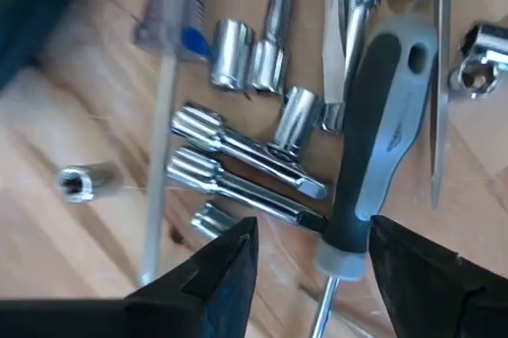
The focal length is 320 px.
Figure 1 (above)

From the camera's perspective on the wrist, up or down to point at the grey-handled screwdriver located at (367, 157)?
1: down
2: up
2
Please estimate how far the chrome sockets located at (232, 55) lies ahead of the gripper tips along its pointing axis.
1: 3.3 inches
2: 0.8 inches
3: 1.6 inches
3
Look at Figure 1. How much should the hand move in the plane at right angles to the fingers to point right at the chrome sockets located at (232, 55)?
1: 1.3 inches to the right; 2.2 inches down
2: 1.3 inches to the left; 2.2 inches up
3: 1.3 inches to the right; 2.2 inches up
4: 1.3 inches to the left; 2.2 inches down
2
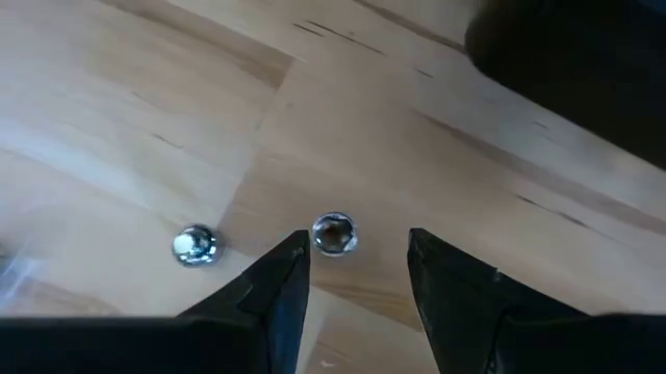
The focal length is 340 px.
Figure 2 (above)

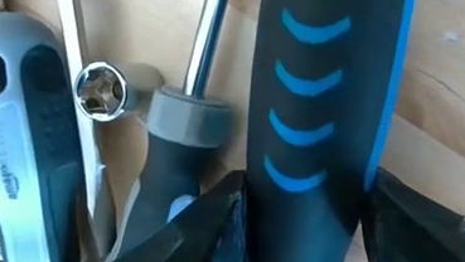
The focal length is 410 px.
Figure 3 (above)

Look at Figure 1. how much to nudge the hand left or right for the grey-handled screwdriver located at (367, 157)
0.8 inches to the right
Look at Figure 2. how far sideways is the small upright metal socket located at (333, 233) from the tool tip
0.4 inches to the left
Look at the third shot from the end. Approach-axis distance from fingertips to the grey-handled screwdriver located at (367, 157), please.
0.7 inches
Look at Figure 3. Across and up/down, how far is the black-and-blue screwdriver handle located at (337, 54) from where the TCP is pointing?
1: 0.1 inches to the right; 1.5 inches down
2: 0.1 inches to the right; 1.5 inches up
2
